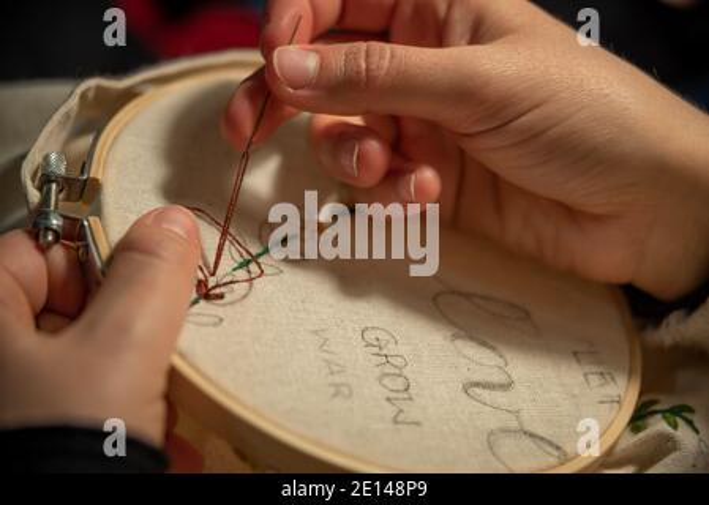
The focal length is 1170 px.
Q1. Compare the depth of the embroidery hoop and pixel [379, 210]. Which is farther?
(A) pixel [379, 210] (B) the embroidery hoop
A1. A

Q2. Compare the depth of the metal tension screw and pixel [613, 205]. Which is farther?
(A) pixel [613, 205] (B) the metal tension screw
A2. A

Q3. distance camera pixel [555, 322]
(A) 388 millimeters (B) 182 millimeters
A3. A

